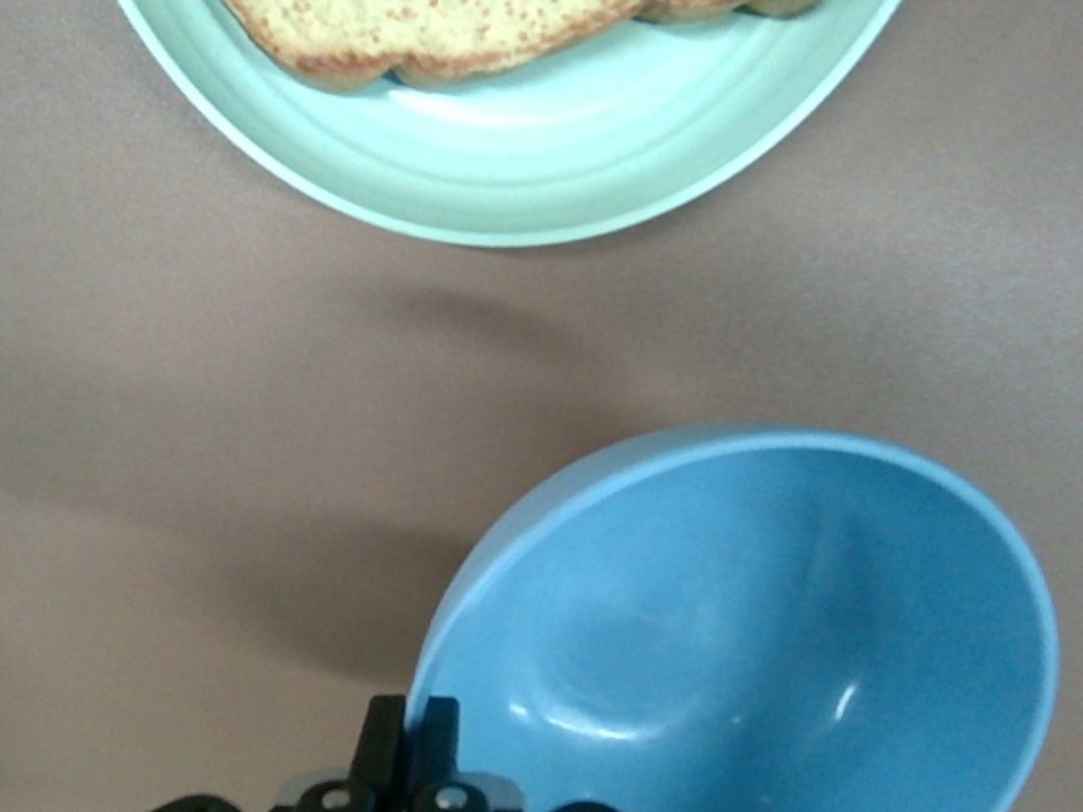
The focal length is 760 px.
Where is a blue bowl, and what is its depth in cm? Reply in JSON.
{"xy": [771, 643], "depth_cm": 19.8}
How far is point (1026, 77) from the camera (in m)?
0.20
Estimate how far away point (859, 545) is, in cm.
17.6
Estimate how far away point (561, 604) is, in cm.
19.4
